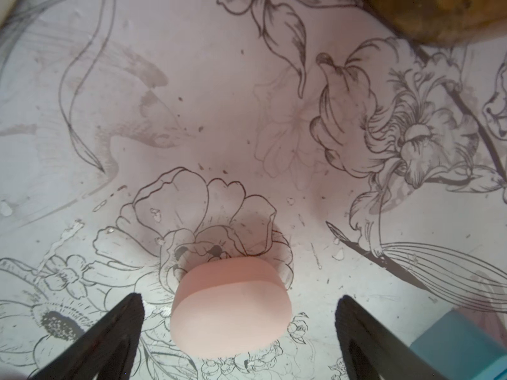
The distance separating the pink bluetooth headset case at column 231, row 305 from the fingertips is 0.5 centimetres.
